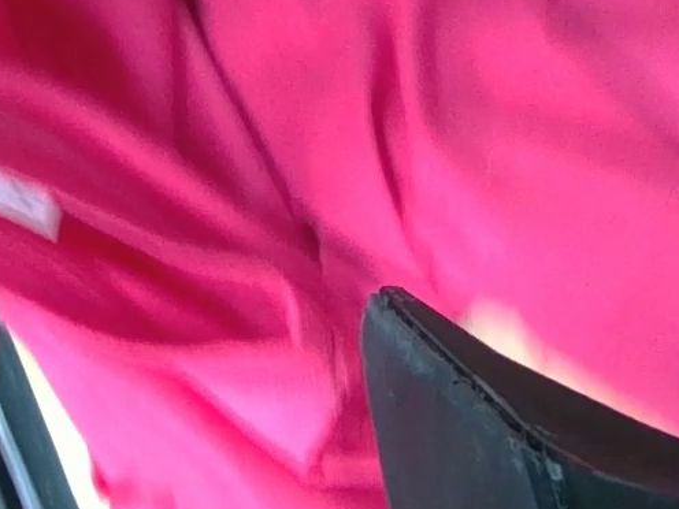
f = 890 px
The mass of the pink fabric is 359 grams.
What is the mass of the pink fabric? The mass of the pink fabric is 359 grams.
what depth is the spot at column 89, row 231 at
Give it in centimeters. 26.2
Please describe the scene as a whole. A bright pink piece of fabric with many soft folds and creases fills most of the view, and a small white patch resembling a label is visible at the left edge. A dark, worn gripper finger extends in from the lower right, and another dark part appears at the lower left. Small areas of a pale surface can be seen beside the fabric.
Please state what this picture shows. The picture shows a close-up view of bright pink fabric lying in folds, with dark gripper parts visible at the lower edges.
